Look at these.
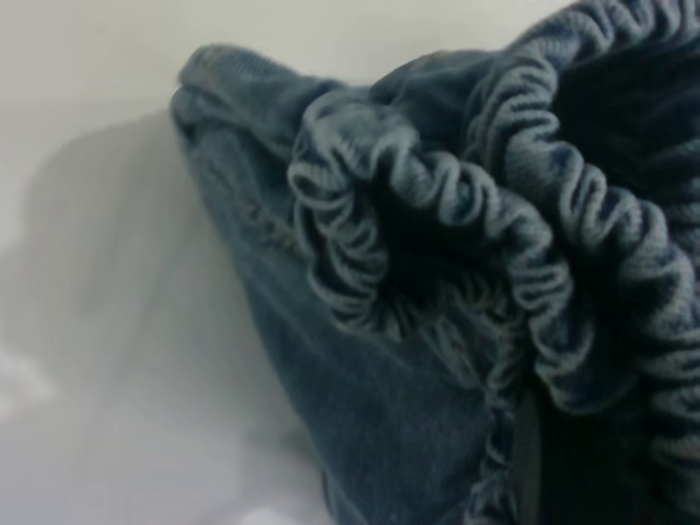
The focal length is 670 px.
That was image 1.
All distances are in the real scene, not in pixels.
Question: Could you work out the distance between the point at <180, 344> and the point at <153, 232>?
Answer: About 5.6cm

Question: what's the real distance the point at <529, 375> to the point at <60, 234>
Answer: About 24.9cm

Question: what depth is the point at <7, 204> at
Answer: About 29.4cm

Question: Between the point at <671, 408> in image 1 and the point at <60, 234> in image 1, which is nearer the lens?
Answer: The point at <671, 408> in image 1

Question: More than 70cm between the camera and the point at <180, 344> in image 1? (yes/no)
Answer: No

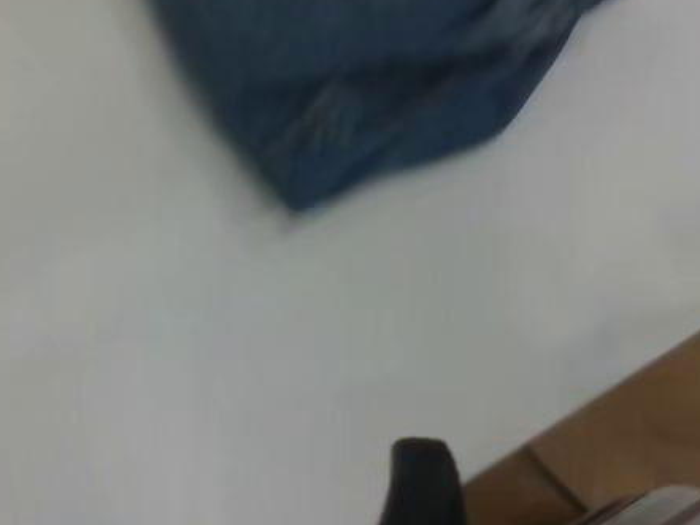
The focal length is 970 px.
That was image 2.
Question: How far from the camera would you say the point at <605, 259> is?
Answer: About 55.0cm

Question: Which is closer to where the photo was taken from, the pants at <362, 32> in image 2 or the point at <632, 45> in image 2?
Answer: The pants at <362, 32> in image 2

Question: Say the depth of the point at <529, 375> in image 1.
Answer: About 12.1cm

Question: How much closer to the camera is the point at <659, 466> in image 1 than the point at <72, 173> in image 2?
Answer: 39.3cm

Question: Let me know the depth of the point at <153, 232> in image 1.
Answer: About 32.8cm

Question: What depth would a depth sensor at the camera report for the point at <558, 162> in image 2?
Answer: About 56.1cm

